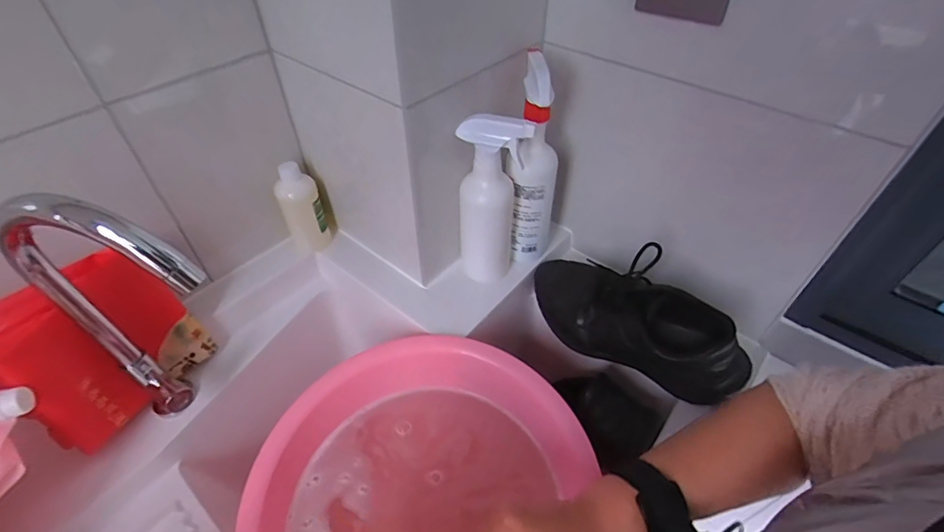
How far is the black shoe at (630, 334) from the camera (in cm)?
57.8
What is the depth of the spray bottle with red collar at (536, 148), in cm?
57.3
